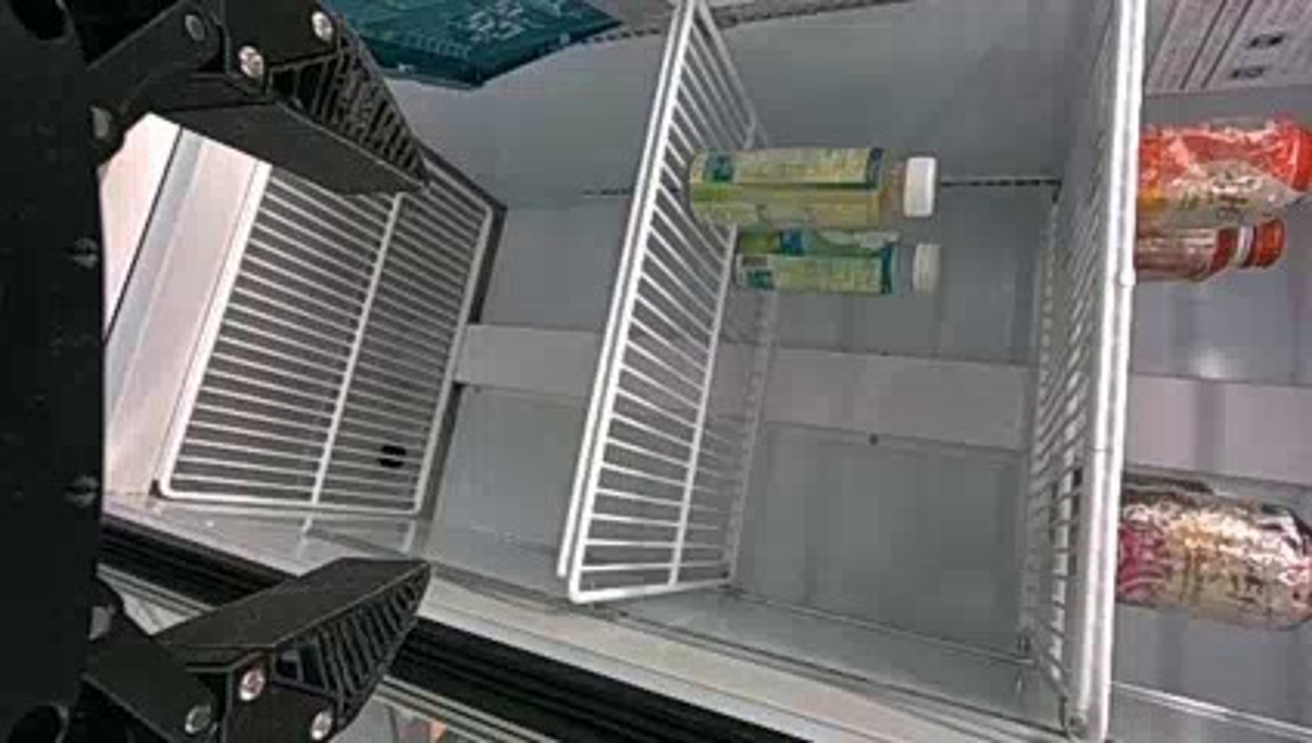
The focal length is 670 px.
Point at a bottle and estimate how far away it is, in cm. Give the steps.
Position in the image: (846, 190)
Endpoints: (688, 188), (936, 188)
Apparent size = 936 - 688 = 248 px
Actual size ≈ 17.6 cm
Distance = focal length · actual size / apparent size = 670 · 17.6 / 248 = 47.5 cm
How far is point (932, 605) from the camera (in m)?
0.66
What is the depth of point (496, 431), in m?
0.92
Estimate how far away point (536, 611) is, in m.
0.42
